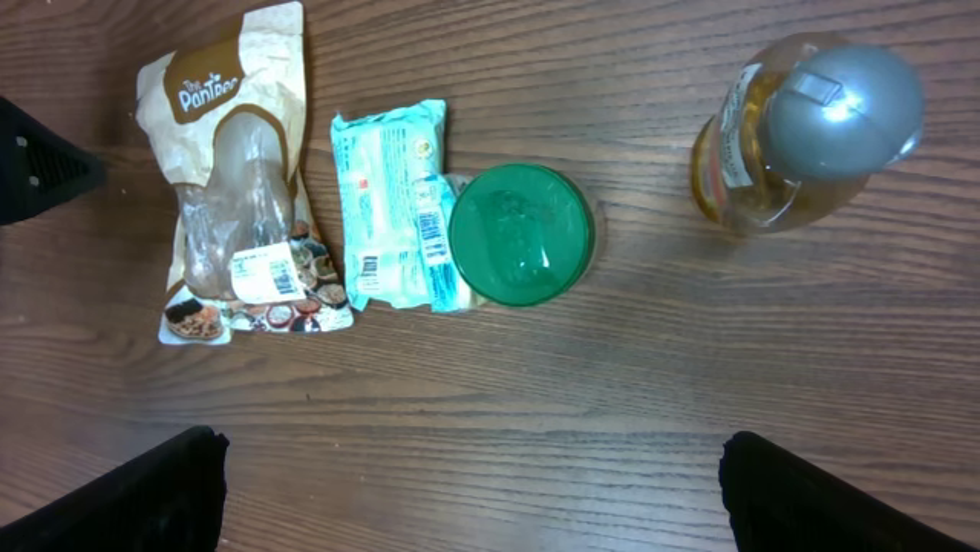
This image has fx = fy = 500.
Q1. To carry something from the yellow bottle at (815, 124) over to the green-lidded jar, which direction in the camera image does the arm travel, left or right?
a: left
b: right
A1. a

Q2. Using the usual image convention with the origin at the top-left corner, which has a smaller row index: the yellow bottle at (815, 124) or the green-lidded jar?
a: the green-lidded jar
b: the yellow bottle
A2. b

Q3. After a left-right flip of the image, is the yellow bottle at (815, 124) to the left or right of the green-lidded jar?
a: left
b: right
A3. a

